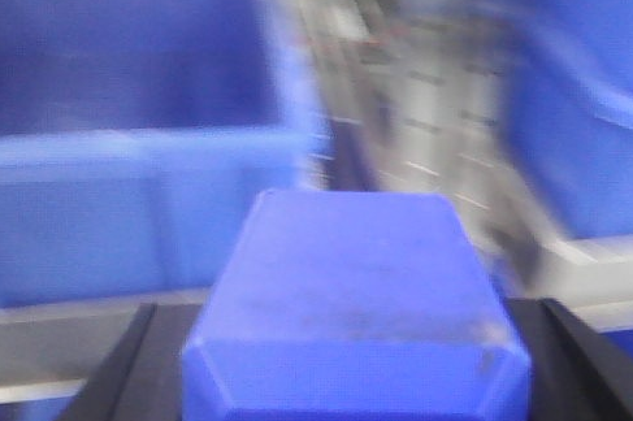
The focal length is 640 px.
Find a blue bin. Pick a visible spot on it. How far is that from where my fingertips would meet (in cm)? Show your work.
Where the fingertips would meet: pixel (347, 330), depth ≈ 12.0 cm
Blue bin: pixel (355, 360), depth ≈ 7.4 cm
Forward = object depth - fingertip depth = 7.4 - 12.0 = -4.6 cm
Right of the fingertips ≈ 0.1 cm
Down from the fingertips ≈ -0.8 cm
Total distance = sqrt(forward^2 + right^2 + down^2) = sqrt((-4.6)^2 + 0.1^2 + (-0.8)^2) = 4.7 cm
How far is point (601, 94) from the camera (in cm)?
51.9
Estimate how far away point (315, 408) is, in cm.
7.1
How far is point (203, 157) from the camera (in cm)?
45.2
